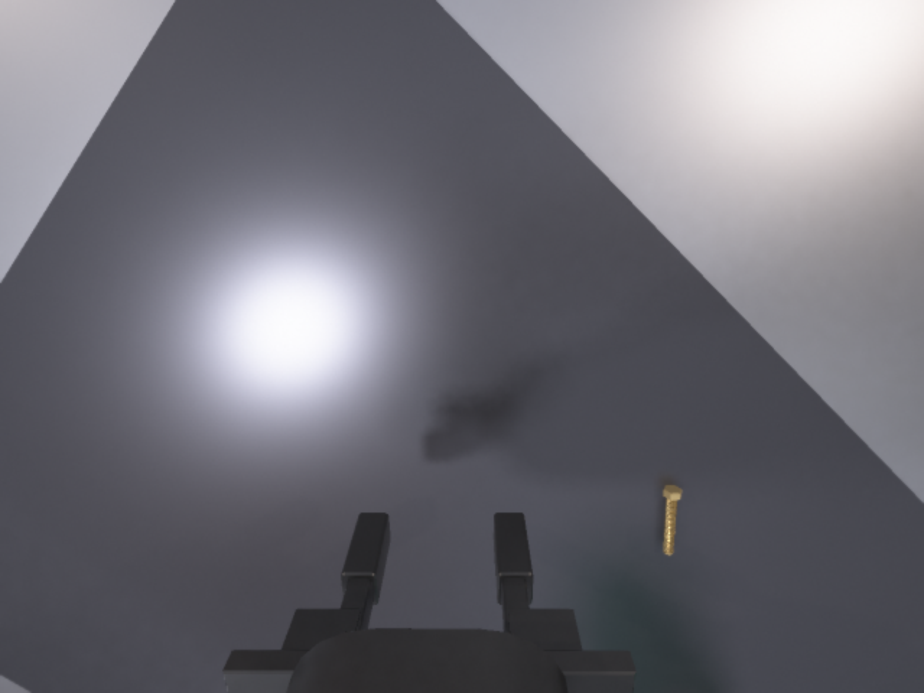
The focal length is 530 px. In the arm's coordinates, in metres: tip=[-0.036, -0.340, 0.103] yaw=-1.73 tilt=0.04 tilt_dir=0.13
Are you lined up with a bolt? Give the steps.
Bolt: at (670, 516)
Where the gripper would land: (447, 464)
Error right in the picture ≈ 0.088 m
Error up in the picture ≈ -0.021 m
Picture right, in the arm's axes = (cos(yaw), sin(yaw)) = (cos(-1.73), sin(-1.73)) = (-0.159, -0.987)
Picture up, in the arm's axes = (-sin(yaw), cos(yaw)) = (0.987, -0.159)
Move = error right · picture right + error up · picture up = 0.088 · (-0.159, -0.987) + (-0.021) · (0.987, -0.159) = (-0.035, -0.084) m
Goal = tip + move = (-0.036, -0.340) + (-0.035, -0.084) = (-0.071, -0.424) m
Length of the move = √((-0.035)² + (-0.084)²) = 0.091 m
Lined up (within 0.02 m)? 0.091 ≥ 0.02, so no
